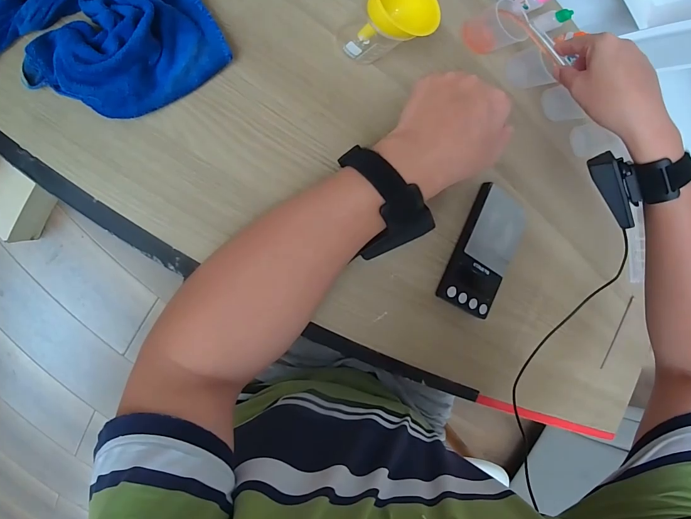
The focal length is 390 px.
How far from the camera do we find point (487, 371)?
438 mm

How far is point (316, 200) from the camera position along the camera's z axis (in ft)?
0.867

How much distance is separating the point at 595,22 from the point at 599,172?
1262mm

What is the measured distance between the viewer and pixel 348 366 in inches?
18.72

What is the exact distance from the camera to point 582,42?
10.42 inches

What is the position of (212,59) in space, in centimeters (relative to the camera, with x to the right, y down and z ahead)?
(-11.6, -16.0, 27.5)

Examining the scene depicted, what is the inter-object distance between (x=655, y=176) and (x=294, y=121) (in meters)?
0.309

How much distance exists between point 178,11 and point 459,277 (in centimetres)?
37.3

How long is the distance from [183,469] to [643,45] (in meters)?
1.419

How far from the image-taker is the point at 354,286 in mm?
351

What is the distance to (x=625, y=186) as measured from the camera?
0.263m

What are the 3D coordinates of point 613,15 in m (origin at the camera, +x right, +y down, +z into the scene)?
(0.926, -0.903, 0.937)

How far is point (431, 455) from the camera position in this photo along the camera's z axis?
0.339m

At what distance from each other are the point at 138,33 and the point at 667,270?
47.0 centimetres

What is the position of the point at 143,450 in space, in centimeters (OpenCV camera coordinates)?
(-11.9, 10.5, 17.6)

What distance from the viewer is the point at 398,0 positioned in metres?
0.254

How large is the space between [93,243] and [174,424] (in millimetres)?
836

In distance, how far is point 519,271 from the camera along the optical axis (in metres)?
0.440
